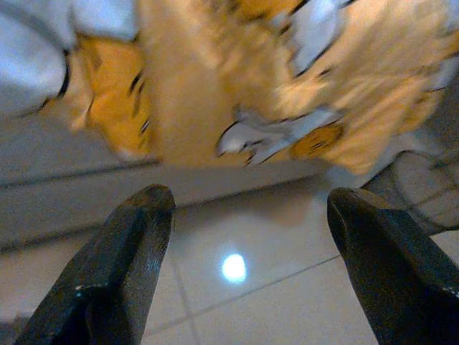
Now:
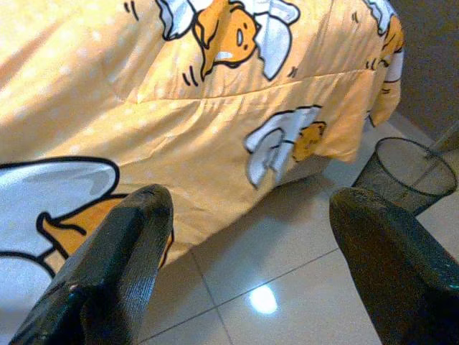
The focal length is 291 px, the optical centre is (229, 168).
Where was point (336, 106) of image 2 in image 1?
[365, 113]
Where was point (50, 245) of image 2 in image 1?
out of view
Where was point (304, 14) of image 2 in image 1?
out of view
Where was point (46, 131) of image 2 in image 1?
out of view
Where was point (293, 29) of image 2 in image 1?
[346, 11]
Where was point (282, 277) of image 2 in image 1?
[264, 288]
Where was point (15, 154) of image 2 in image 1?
out of view
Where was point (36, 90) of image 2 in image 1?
out of view
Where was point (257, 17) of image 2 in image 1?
out of view
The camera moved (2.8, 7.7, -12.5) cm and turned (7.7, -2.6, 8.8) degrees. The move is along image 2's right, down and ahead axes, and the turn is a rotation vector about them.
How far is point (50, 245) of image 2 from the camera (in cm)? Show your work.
Match in image 1: out of view, so can't triangulate
Estimated depth ≈ 27.0 cm
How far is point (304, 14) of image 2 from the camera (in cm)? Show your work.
Match in image 1: out of view, so can't triangulate
Estimated depth ≈ 56.1 cm
